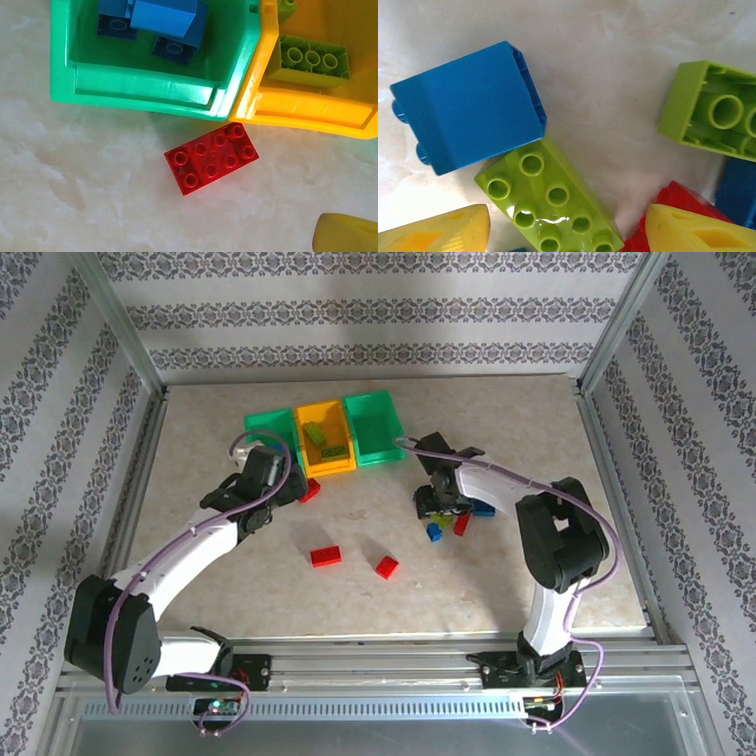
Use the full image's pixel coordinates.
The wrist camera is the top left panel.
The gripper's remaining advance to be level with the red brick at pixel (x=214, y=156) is 0.120m.
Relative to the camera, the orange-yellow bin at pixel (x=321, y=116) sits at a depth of 0.232m.
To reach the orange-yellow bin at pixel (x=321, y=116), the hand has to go right.
